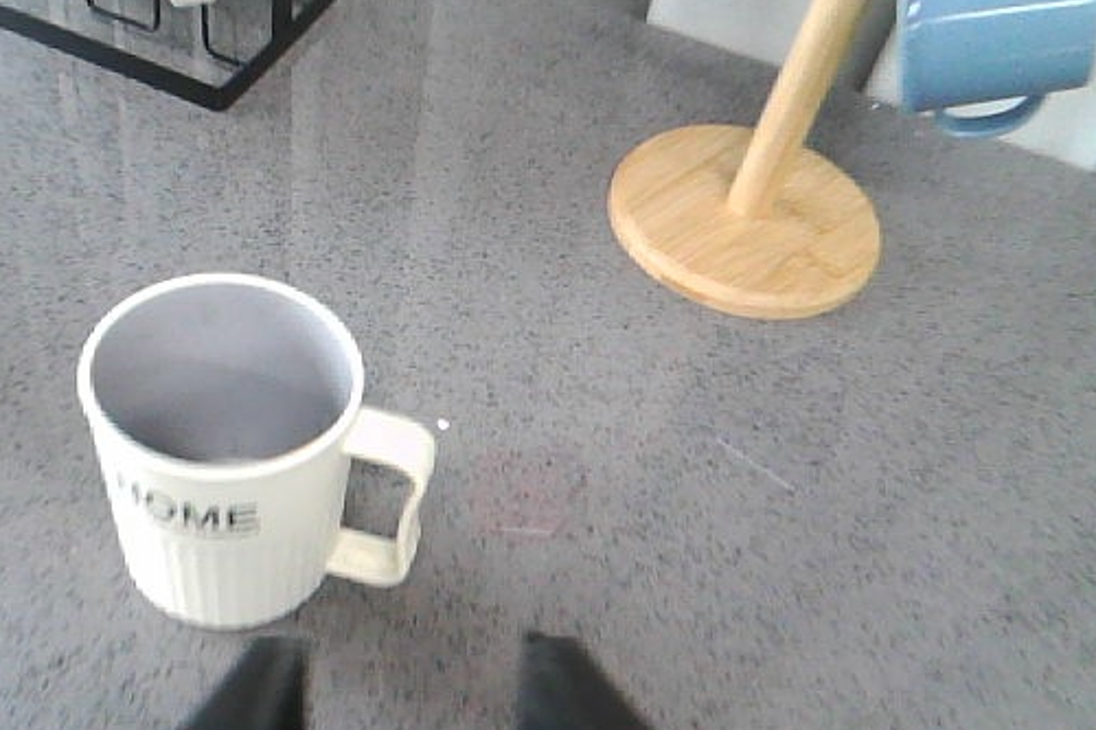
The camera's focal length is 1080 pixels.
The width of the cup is 8.3 cm.
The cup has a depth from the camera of 29.9 cm.
